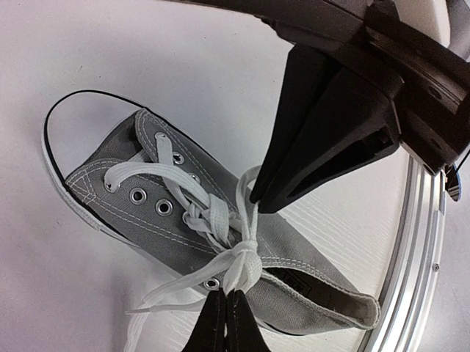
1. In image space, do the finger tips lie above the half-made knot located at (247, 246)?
no
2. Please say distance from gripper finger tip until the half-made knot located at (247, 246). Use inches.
1.0 in
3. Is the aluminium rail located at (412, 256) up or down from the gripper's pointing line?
down
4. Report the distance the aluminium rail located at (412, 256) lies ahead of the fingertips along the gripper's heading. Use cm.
10.0 cm
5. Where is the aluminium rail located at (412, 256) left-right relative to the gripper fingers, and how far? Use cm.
right: 21.4 cm
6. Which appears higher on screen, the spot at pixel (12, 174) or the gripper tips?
the spot at pixel (12, 174)
